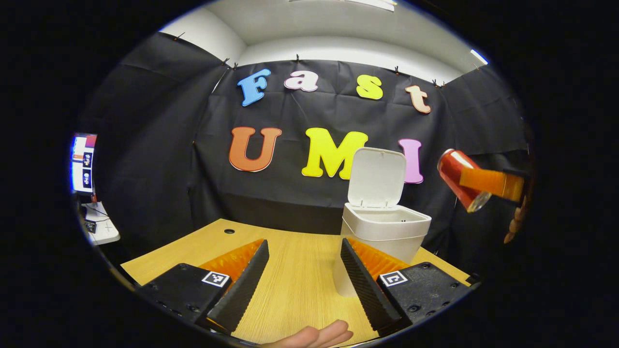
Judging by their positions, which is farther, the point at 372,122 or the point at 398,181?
the point at 372,122

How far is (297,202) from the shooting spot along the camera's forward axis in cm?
73.1

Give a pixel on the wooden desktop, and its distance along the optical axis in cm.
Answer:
(295, 275), 37.1 cm

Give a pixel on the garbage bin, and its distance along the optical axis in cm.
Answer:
(384, 232), 24.2 cm

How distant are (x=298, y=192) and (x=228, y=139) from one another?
19.70 inches

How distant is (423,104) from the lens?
27.82 inches

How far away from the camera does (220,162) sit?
74.0cm

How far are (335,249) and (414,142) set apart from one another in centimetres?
75.0

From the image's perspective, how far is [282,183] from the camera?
736 mm

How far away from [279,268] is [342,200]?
0.458 metres

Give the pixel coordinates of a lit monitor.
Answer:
[82, 163]

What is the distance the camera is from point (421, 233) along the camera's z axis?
0.244 meters

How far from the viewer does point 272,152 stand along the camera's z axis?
75.1 centimetres

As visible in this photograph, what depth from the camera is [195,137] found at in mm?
705

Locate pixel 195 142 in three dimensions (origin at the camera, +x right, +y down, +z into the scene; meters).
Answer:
(-0.661, -0.223, 0.719)

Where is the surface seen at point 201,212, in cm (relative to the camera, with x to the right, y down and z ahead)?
(-61.6, 24.1, 73.2)

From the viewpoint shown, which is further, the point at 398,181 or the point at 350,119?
the point at 350,119

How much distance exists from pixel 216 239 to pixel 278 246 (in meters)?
0.262

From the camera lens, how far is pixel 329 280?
35.7cm

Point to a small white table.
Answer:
[102, 224]
